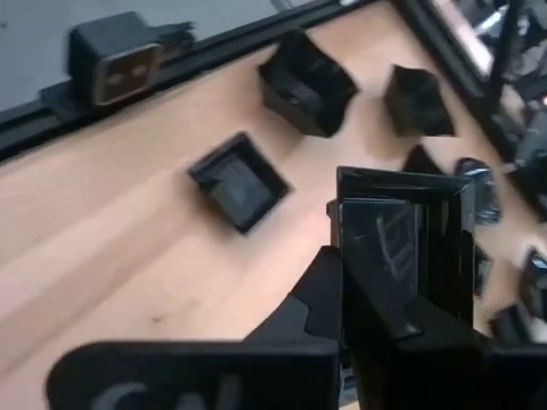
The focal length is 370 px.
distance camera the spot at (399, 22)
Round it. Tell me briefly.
Roughly 51 cm from the viewpoint.
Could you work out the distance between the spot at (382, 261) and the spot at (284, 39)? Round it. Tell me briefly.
Around 27 cm, point to point.
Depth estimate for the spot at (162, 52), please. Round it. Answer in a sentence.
Its depth is about 24 cm.
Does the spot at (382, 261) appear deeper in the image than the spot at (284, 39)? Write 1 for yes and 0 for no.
0
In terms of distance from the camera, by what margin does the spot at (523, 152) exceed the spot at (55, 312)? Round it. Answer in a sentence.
It's 30 cm deeper.
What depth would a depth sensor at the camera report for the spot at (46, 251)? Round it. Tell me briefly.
22 cm, roughly.
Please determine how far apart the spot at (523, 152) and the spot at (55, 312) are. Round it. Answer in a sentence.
I get 59 cm.
